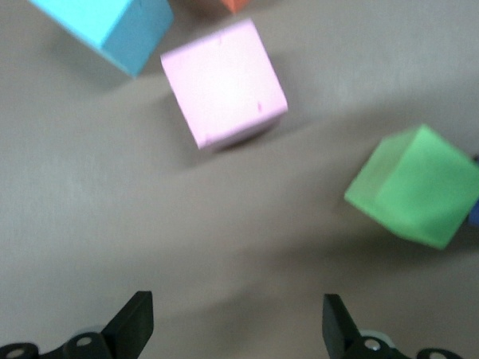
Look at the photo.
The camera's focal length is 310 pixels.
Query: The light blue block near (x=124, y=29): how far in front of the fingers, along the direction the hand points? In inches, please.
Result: 2.1 in
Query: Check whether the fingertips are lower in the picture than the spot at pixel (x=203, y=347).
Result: no
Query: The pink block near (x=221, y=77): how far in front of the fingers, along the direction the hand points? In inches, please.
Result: 1.8 in
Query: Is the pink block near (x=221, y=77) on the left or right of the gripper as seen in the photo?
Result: left
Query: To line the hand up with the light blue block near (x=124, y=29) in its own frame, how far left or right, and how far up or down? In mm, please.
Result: left by 77 mm; up by 167 mm
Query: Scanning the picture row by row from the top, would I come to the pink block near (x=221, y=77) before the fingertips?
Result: yes
